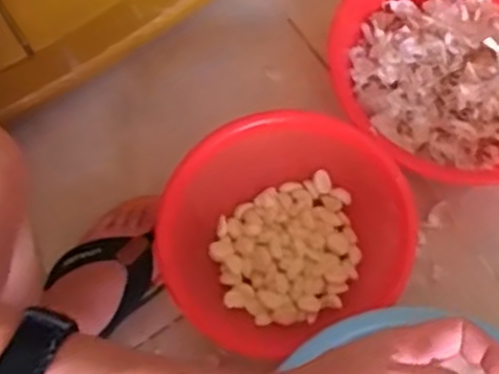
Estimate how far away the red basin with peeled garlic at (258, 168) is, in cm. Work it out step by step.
Edge pixels: (154, 230), (418, 230)
Actual span ≈ 29.2 cm
Span in pixels = 418 − 154 = 264 px
Focal length ≈ 750 px
Depth = focal length × actual span / span in pixels = 750 × 29.2 / 264 = 83.0 cm
